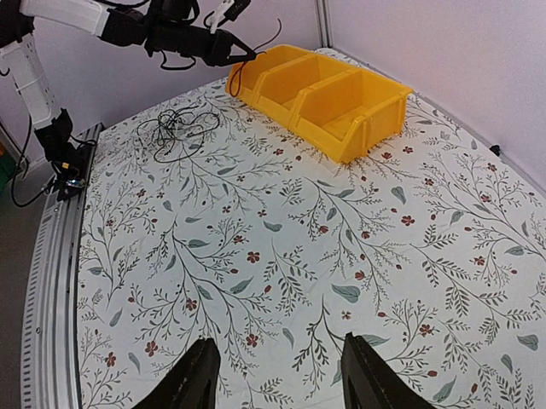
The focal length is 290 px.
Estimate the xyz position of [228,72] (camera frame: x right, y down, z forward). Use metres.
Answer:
(-0.135, -0.384, 0.790)

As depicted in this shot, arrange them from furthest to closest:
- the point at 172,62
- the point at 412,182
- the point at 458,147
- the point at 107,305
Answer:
the point at 172,62
the point at 458,147
the point at 412,182
the point at 107,305

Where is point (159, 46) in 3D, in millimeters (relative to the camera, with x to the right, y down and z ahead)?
(-197, -270, 426)

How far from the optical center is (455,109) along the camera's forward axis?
18.80 inches

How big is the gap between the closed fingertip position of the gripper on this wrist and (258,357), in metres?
0.21

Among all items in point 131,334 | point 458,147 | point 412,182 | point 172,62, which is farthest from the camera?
point 172,62

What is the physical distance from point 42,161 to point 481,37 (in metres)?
1.10

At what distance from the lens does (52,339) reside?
0.31 metres

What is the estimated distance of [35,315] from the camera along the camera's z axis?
0.34 meters

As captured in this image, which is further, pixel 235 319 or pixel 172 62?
pixel 172 62

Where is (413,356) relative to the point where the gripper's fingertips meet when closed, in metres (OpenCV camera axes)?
(0.136, 0.100, 0.145)

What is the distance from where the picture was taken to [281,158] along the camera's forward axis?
464 mm

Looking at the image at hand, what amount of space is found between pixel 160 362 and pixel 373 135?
0.41 metres

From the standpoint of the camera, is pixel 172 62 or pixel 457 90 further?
pixel 172 62

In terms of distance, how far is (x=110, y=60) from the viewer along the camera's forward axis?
0.63 metres

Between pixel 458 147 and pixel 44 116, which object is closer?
pixel 458 147

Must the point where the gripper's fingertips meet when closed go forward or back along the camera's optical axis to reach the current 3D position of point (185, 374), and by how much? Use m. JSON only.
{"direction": "back", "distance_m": 0.025}

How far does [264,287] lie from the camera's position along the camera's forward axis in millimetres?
323

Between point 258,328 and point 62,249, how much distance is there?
0.39 meters

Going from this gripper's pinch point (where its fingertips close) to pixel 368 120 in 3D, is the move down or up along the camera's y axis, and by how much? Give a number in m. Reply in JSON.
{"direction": "up", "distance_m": 0.166}

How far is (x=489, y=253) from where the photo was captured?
0.939ft

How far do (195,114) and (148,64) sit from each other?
25.3 cm

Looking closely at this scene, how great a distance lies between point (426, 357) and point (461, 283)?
9.6 cm

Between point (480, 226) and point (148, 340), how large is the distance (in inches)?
17.33

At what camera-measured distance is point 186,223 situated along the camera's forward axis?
16.12 inches

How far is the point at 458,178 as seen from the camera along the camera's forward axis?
1.214ft

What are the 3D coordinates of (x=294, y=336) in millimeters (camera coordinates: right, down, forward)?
(21, 139, 279)
